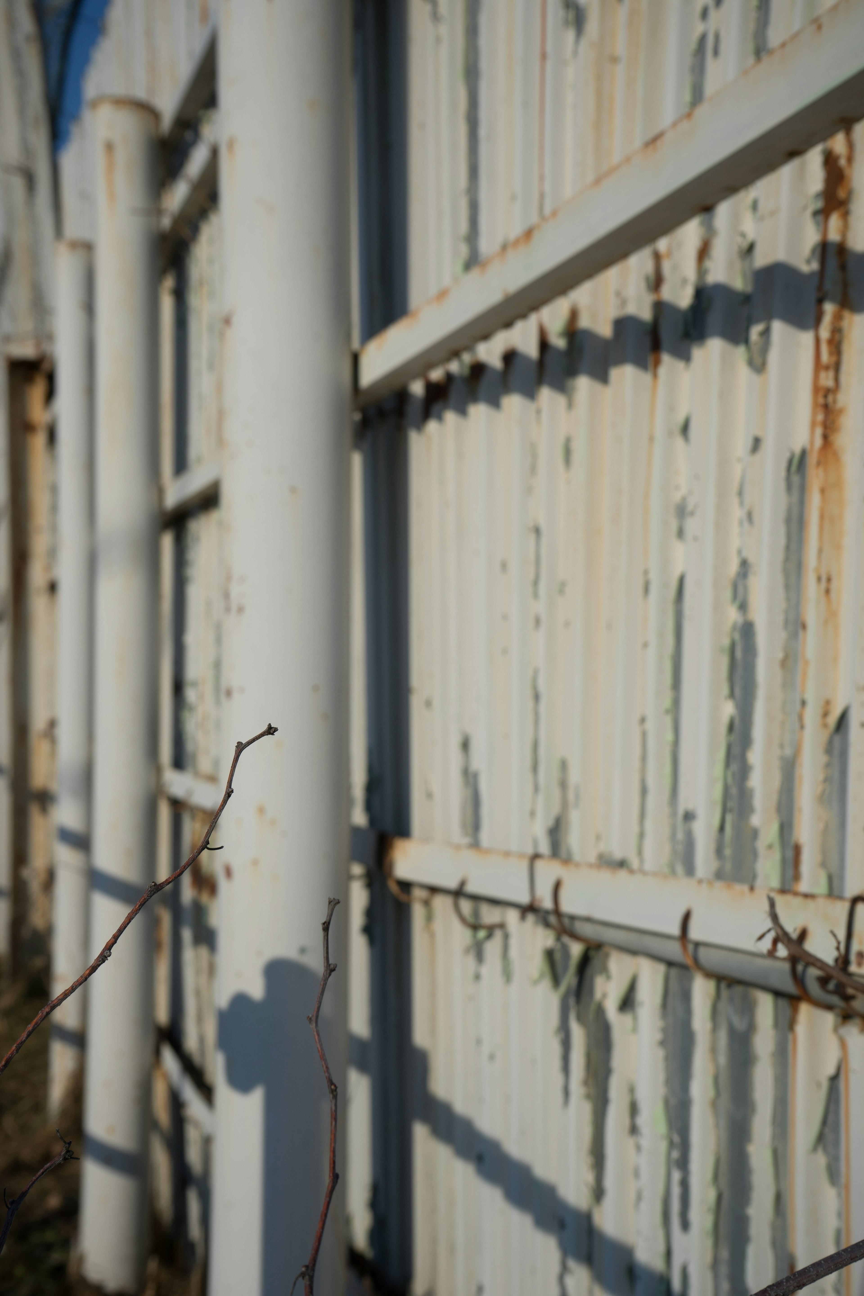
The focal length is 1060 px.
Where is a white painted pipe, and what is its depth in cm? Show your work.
Position in the image: (74, 668)
Opposite edges: (55, 1115), (74, 246)
Apparent size = √((74 - 55)² + (1115 - 246)²) = 869 px
Physical size ≈ 210.0 cm
Depth = focal length × physical size / apparent size = 1060 × 210.0 / 869 = 256.2 cm
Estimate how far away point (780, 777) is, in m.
1.118
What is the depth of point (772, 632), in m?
1.121
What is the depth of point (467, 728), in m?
1.443
